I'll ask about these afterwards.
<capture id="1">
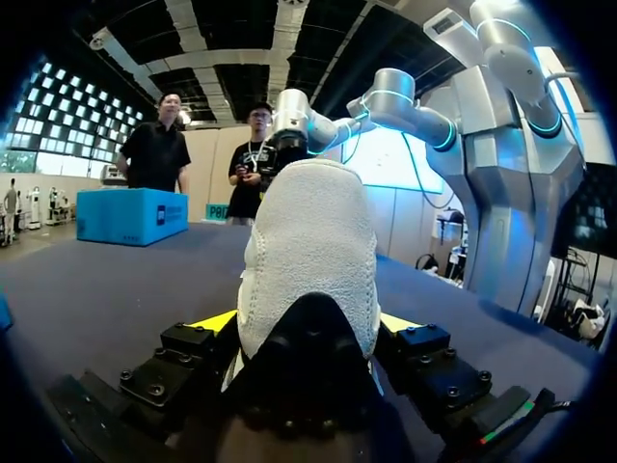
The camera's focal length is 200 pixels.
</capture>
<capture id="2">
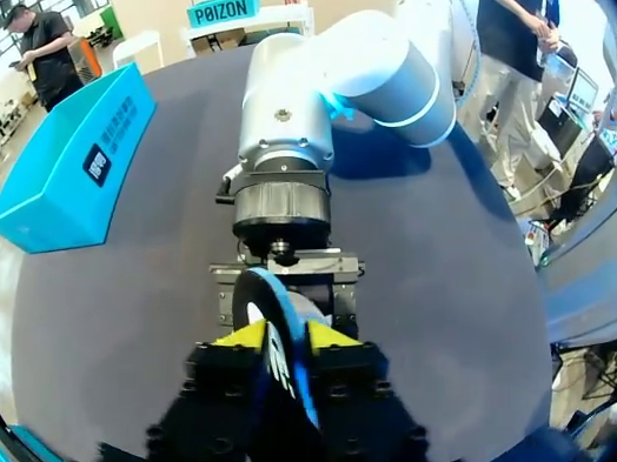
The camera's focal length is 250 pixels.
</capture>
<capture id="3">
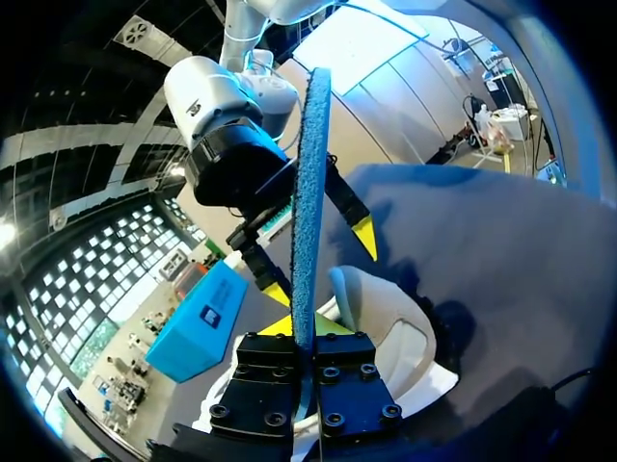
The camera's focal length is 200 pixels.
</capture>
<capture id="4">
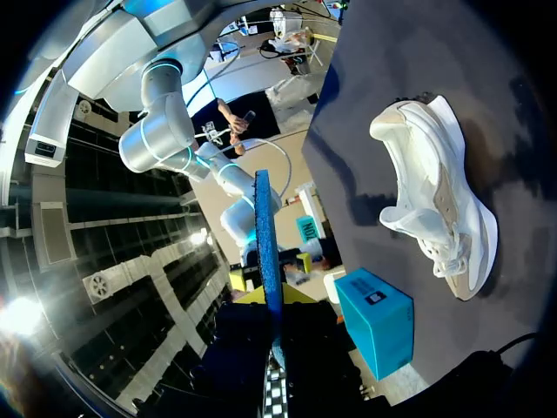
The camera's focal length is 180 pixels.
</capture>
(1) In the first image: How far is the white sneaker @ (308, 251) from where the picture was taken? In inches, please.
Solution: 3.5
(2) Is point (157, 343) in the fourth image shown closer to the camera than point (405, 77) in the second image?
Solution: no
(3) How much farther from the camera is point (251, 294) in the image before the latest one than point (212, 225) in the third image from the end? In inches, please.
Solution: 11.9
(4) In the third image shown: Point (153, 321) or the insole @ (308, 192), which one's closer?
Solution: insole @ (308, 192)
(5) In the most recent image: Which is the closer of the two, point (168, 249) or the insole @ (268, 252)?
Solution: insole @ (268, 252)
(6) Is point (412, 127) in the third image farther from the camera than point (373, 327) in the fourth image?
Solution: yes
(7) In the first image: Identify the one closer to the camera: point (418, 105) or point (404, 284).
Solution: point (404, 284)
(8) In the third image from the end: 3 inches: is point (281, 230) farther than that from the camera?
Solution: yes
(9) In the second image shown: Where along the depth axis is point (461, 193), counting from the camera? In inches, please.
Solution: 12.5
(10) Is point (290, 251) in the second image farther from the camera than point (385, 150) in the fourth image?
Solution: no
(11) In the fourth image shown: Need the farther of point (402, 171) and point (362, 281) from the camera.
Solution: point (362, 281)
